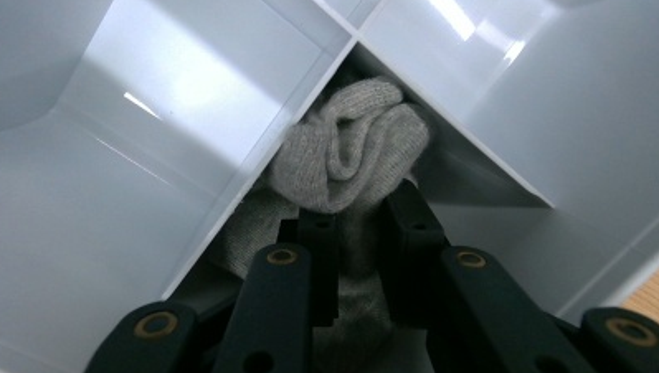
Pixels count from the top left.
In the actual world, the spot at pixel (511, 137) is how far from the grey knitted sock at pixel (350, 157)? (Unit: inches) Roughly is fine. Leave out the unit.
2
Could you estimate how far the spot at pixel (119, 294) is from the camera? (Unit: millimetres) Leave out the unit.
82
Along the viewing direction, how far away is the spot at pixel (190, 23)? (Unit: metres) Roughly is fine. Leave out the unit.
0.11
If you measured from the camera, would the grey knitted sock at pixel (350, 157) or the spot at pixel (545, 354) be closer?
spot at pixel (545, 354)
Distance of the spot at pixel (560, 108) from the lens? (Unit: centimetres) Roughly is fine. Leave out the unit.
10
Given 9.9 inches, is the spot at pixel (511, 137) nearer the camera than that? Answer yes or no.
yes
